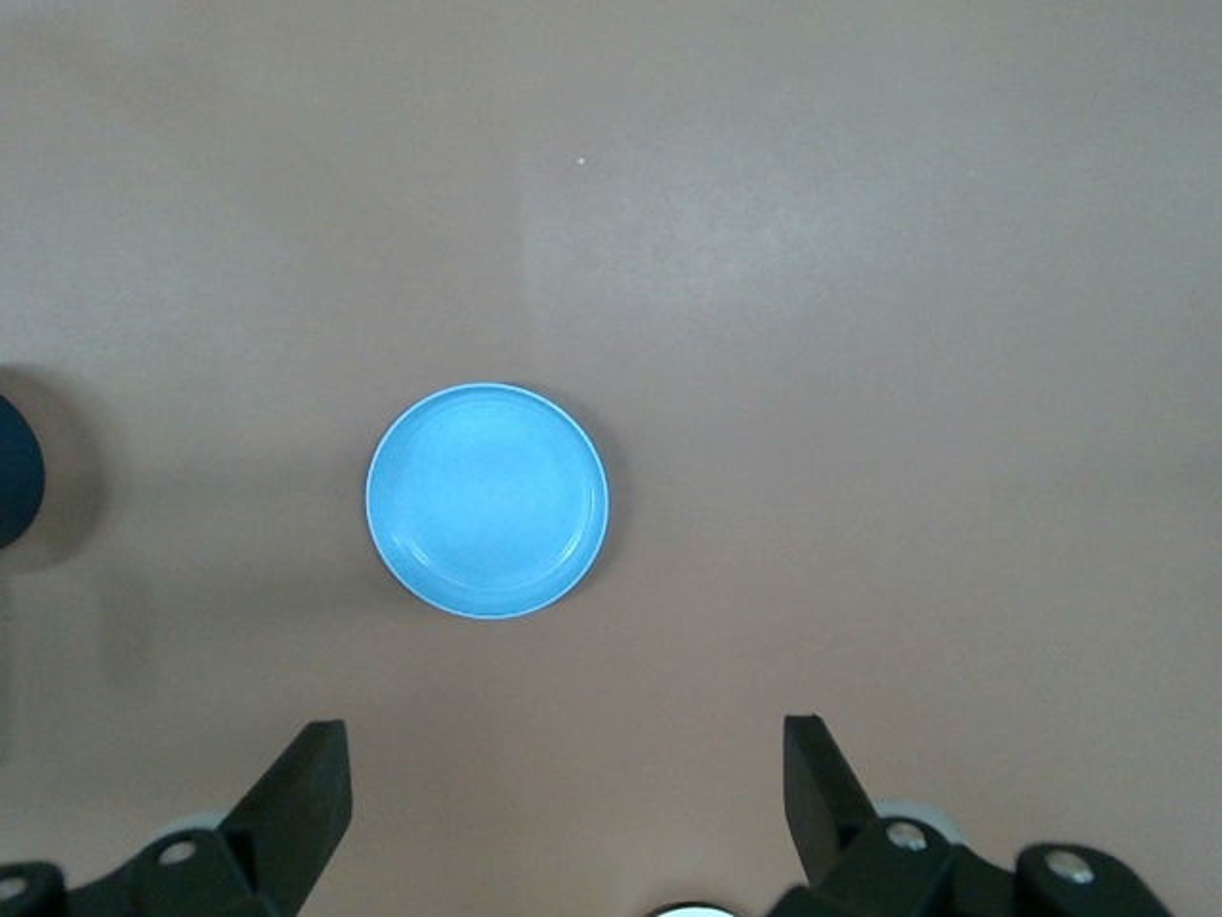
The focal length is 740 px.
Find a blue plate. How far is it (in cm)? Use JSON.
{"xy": [485, 491], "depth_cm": 61.9}
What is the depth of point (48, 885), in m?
0.10
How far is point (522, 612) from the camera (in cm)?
62.2
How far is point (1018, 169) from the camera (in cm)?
58.6
